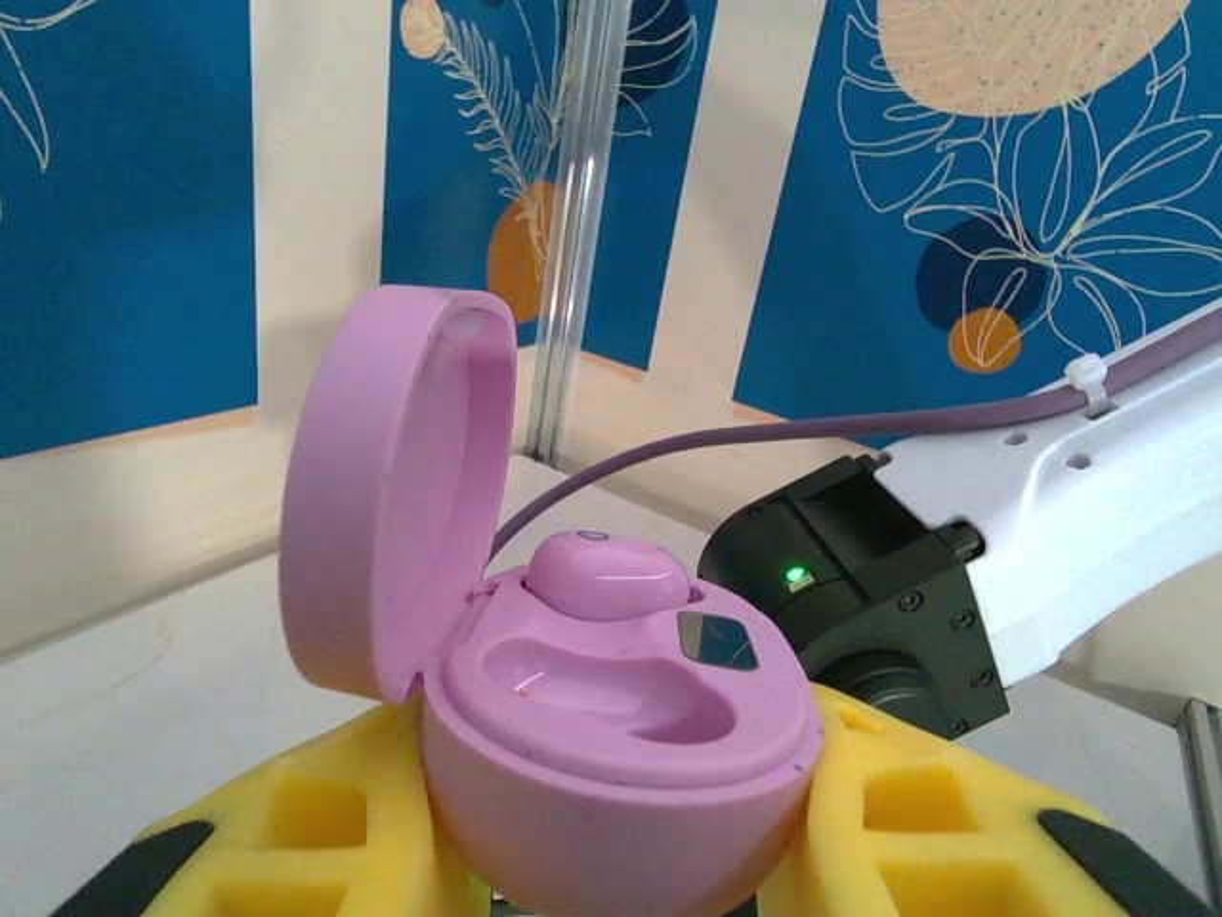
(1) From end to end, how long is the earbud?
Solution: 20 mm
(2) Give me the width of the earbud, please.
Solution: 11 mm
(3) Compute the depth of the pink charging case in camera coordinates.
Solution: 66 mm
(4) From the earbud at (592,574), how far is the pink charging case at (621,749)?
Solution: 26 mm
